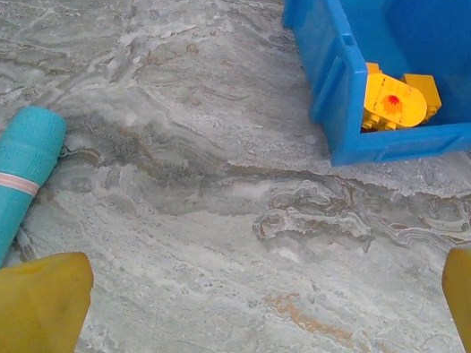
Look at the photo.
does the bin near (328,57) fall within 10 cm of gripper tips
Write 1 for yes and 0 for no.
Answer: 0
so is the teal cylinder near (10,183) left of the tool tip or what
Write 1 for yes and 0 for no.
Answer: 1
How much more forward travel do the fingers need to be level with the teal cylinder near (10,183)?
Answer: 5.8 in
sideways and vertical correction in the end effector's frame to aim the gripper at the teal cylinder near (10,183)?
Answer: 7.5 in to the left, 2.8 in down
